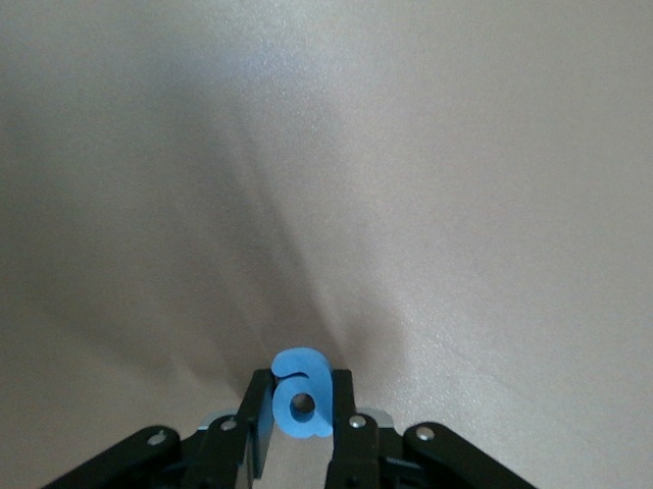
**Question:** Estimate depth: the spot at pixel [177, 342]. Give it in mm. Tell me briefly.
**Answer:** The camera is separated from the spot at pixel [177, 342] by 155 millimetres.

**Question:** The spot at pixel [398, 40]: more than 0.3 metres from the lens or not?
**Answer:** no

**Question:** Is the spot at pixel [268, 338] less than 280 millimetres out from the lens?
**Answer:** yes

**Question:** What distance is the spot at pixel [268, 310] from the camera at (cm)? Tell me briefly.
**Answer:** The spot at pixel [268, 310] appears at a camera distance of 15.7 centimetres.

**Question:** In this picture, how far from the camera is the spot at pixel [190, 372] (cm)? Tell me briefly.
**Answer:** Along the camera's viewing axis, the spot at pixel [190, 372] is 15.5 centimetres out.

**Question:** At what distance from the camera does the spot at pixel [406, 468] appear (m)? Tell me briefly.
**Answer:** In camera coordinates, the spot at pixel [406, 468] has a depth of 0.105 metres.

